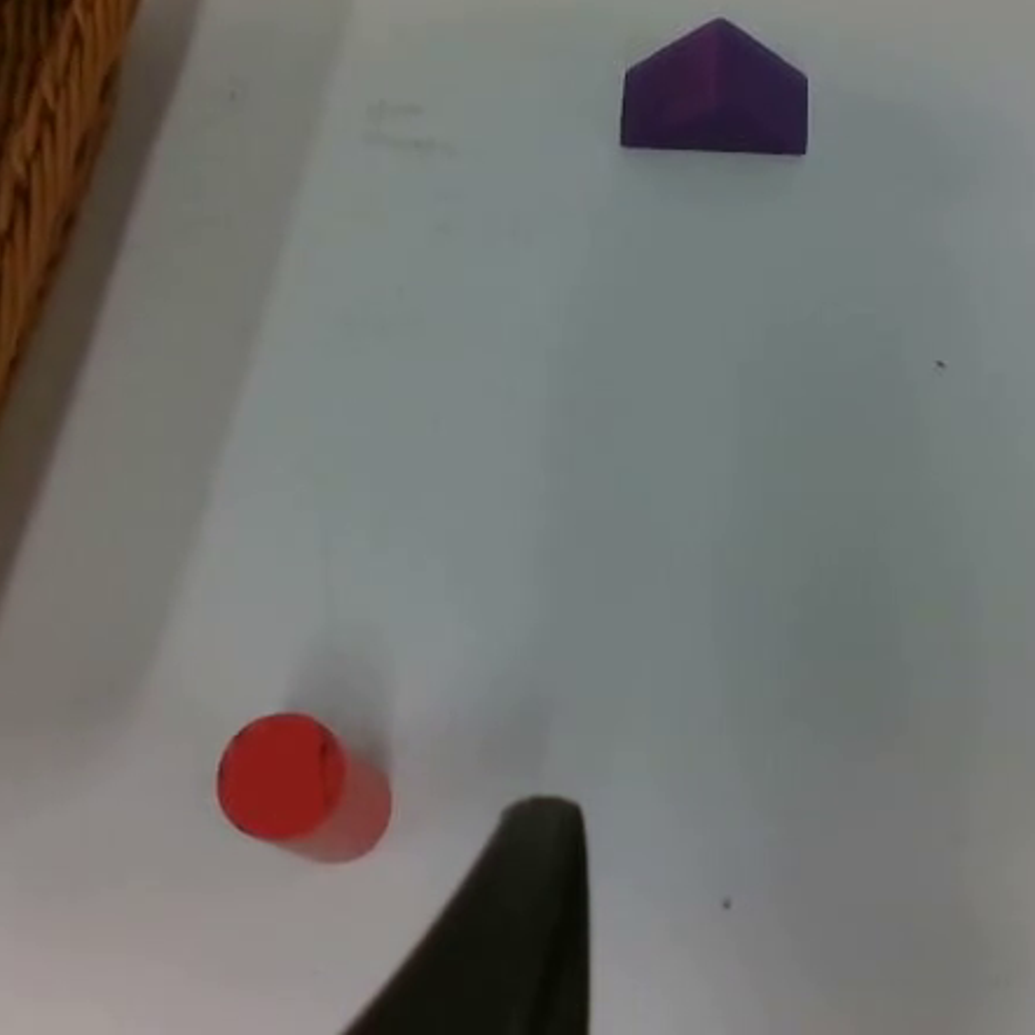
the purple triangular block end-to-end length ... 2 inches
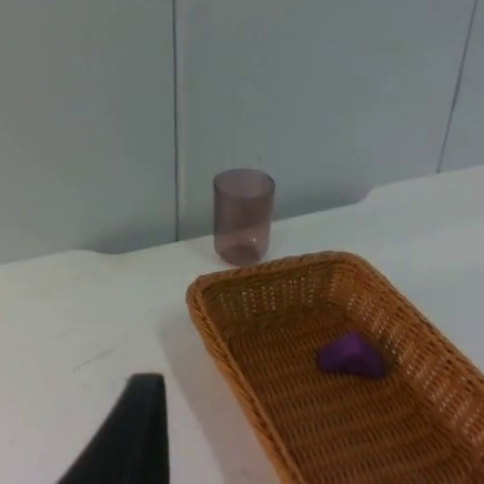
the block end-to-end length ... 2 inches
